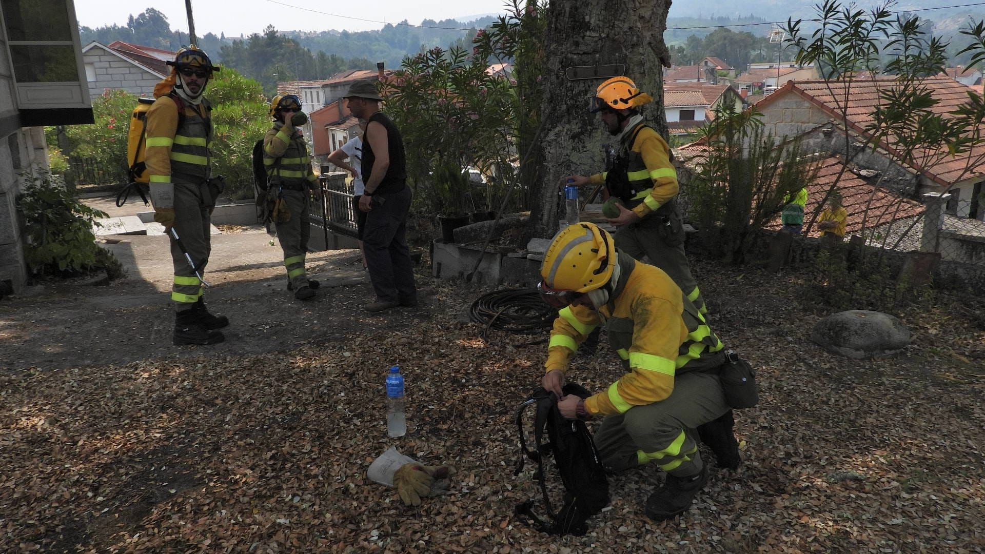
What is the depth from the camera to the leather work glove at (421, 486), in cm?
313.9
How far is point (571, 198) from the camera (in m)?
5.699
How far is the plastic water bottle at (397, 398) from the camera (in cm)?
370.3
